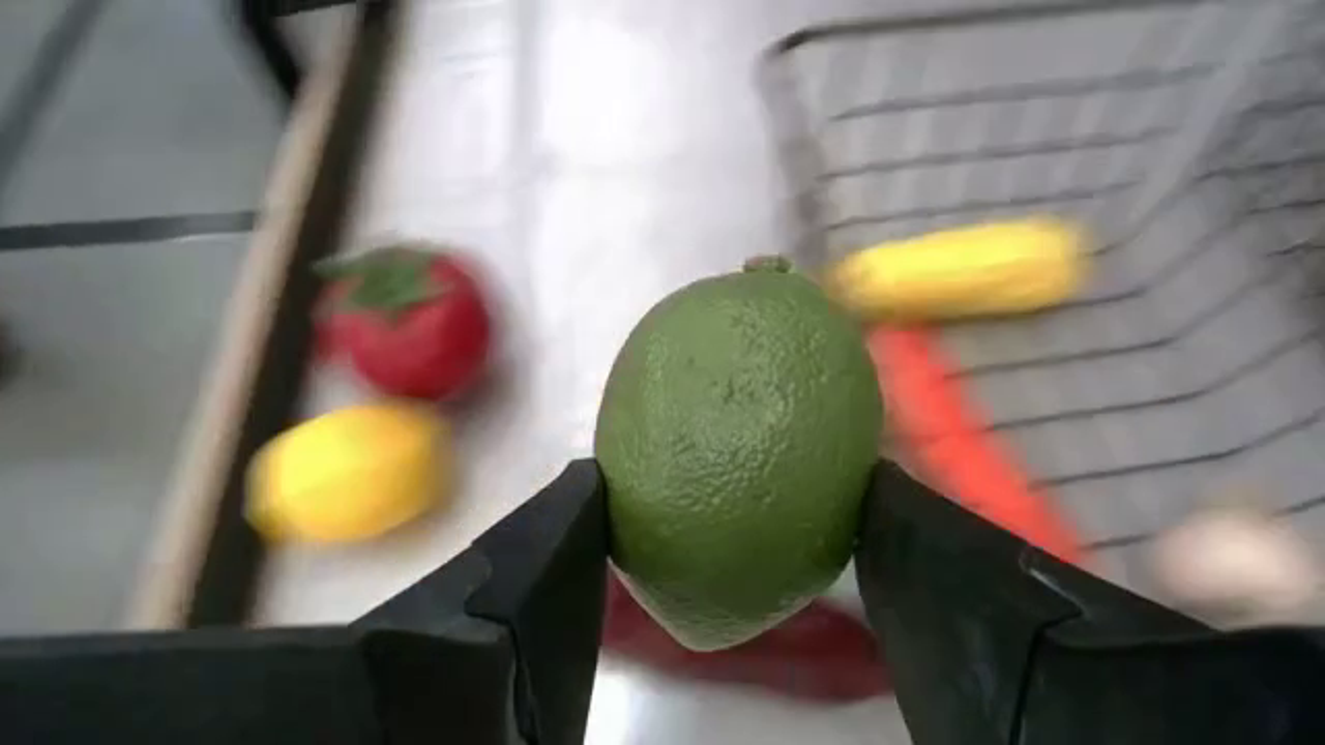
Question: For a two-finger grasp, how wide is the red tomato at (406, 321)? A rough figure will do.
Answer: 62 mm.

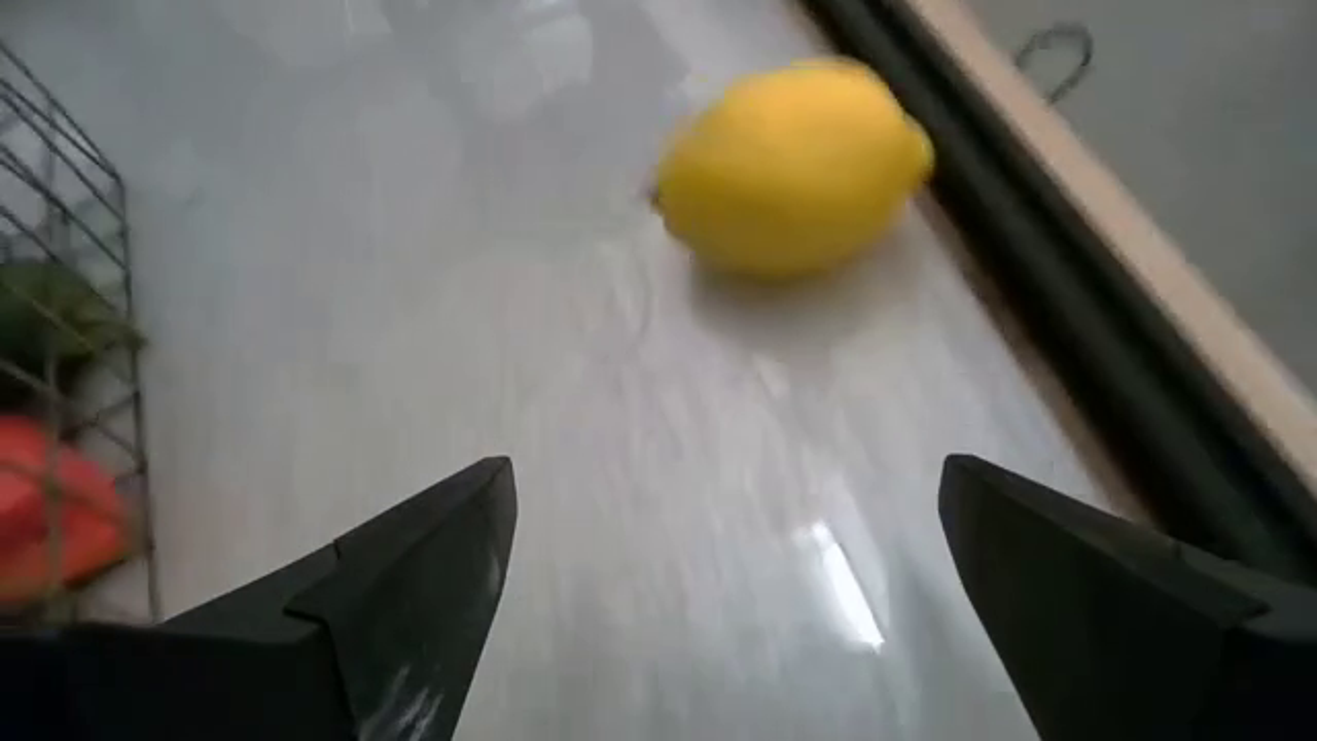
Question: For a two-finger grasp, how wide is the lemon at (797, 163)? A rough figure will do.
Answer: 64 mm.

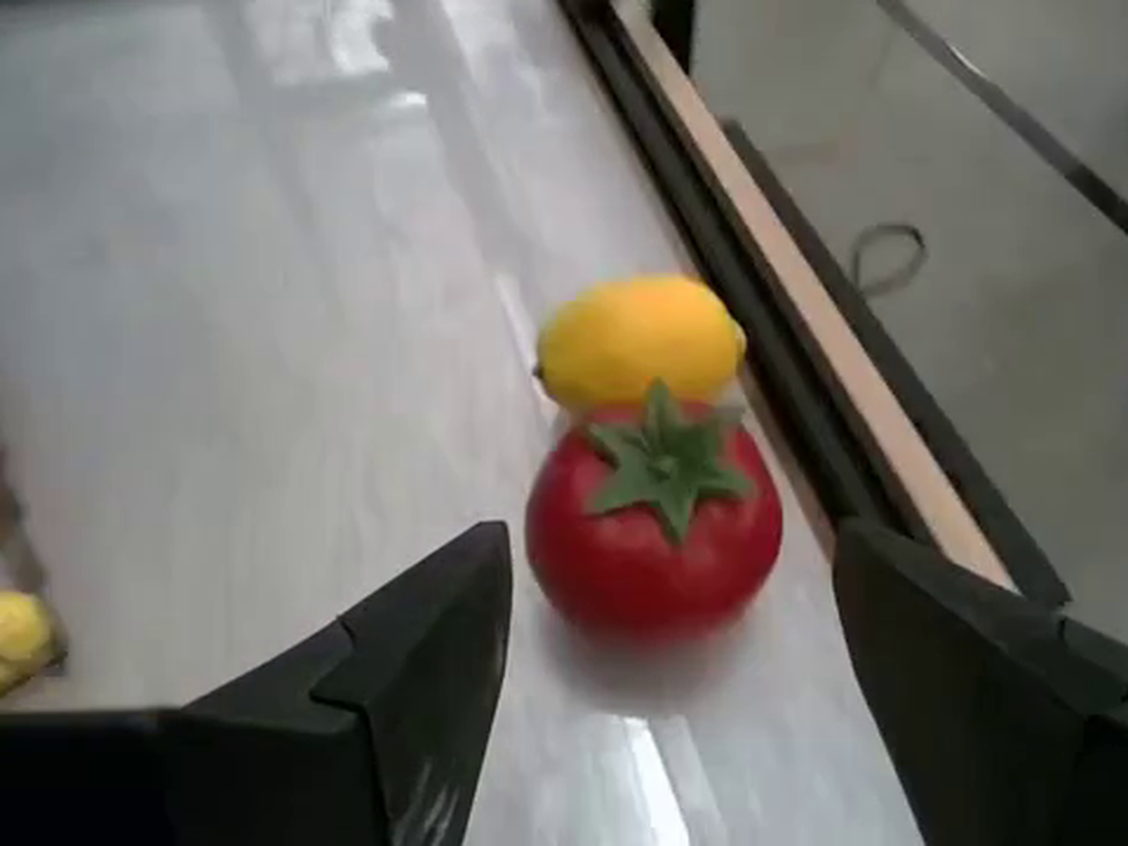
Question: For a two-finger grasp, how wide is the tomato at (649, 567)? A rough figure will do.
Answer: 65 mm.

